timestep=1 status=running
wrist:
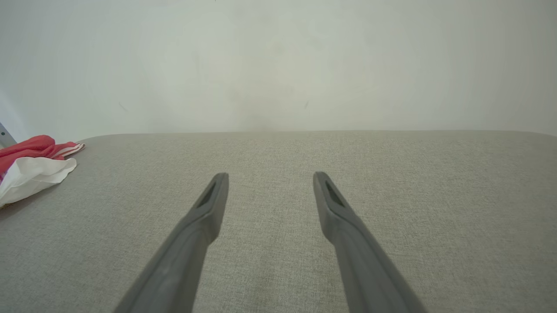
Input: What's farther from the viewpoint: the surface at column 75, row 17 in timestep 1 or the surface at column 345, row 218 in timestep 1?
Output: The surface at column 75, row 17 in timestep 1.
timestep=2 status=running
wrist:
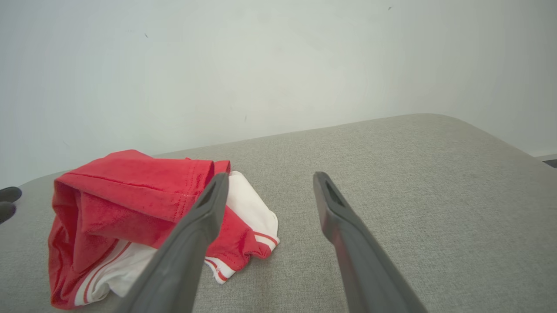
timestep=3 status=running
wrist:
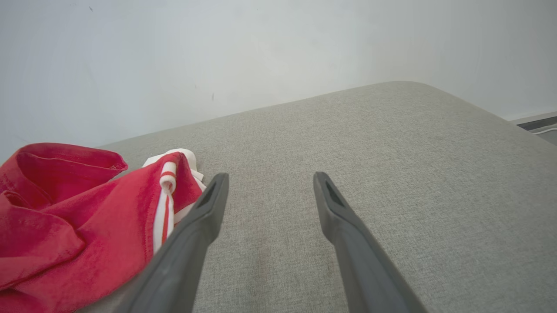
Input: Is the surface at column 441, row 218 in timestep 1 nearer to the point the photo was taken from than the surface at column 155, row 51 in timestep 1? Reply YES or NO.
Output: YES.
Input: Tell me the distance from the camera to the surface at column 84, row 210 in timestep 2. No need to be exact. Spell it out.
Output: Sixteen centimetres.
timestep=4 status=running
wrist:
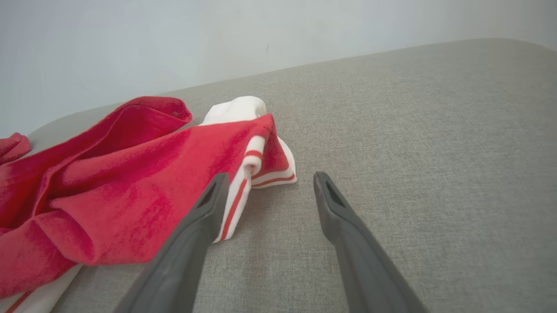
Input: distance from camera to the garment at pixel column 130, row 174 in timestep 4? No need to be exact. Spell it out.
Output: Sixteen centimetres.
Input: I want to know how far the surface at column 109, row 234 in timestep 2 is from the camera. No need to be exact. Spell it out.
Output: Sixteen centimetres.
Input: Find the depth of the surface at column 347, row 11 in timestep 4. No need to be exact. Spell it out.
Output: Forty-three centimetres.
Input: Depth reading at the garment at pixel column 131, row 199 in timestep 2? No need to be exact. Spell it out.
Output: Sixteen centimetres.
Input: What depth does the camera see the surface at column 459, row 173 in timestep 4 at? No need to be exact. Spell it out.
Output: Fourteen centimetres.
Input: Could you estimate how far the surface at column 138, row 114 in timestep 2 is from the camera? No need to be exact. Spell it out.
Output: Fifty-six centimetres.
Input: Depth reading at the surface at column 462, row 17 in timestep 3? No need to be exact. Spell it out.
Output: Forty-seven centimetres.
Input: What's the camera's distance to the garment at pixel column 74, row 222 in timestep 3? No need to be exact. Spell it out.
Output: Sixteen centimetres.
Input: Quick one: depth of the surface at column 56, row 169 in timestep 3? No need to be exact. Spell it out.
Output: Twenty centimetres.
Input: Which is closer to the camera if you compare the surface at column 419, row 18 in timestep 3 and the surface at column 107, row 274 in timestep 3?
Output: The surface at column 107, row 274 in timestep 3.
